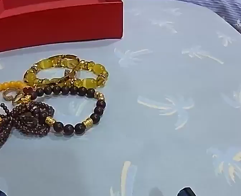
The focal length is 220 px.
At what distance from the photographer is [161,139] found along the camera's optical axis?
163mm

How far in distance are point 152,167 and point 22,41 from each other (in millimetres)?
229

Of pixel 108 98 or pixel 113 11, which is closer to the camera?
pixel 108 98

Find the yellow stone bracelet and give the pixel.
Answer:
(66, 71)

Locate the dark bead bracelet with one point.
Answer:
[88, 113]

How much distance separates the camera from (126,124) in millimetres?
173

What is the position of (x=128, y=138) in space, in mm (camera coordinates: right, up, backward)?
(6, -30, -163)

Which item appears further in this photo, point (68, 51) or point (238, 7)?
point (238, 7)

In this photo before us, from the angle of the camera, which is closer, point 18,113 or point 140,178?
point 140,178

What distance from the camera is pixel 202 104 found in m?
0.196

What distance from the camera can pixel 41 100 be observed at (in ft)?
0.637

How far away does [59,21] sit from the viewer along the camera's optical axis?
0.259 m

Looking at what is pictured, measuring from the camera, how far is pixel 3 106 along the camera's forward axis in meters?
0.159

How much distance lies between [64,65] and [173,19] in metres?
0.222

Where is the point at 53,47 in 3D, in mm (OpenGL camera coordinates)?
(-83, 66, -270)

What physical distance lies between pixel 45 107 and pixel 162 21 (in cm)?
25.8

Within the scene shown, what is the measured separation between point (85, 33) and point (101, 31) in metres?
0.020

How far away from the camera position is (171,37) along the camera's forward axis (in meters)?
0.300

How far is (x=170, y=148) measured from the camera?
157mm

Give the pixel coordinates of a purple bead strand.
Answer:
(17, 121)
